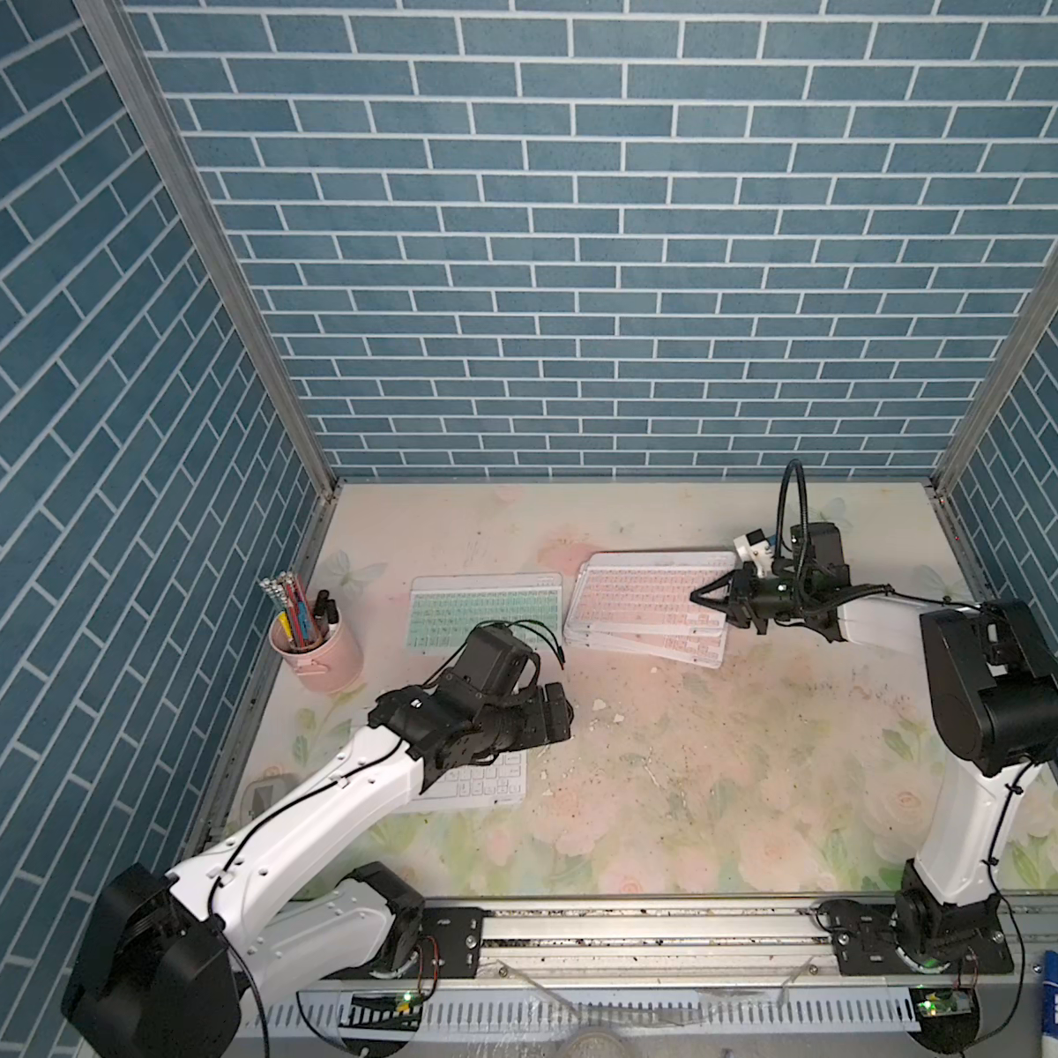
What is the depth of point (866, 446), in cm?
122.0
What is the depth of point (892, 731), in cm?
92.7
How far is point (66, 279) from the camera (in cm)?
67.2
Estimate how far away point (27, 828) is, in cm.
62.5
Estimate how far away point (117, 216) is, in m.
0.753
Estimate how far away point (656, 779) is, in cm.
87.5
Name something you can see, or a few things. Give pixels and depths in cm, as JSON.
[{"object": "aluminium front rail", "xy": [771, 944], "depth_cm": 76.6}, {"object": "pink pen cup", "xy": [335, 665], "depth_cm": 90.7}, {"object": "coloured pens bundle", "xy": [305, 622], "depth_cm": 88.6}]
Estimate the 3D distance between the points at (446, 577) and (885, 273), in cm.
83.4
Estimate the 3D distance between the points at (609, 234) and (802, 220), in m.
0.268
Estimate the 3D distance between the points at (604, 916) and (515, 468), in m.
0.777
